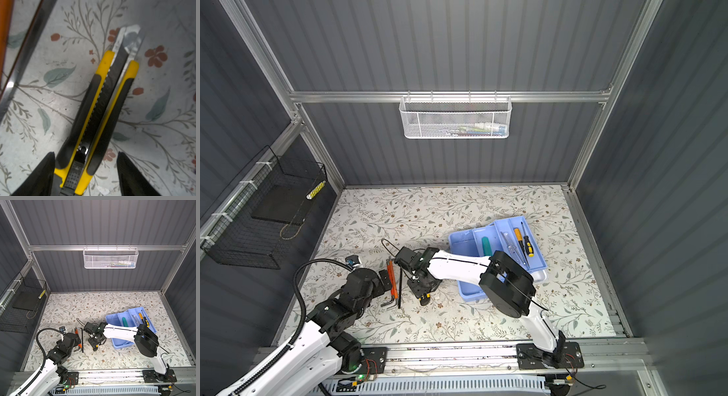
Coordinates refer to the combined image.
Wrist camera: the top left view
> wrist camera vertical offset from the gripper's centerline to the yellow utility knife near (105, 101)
Up 4.3 centimeters.
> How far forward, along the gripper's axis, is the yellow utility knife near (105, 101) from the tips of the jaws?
1.6 centimeters.
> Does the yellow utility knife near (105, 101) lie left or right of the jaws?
Right.
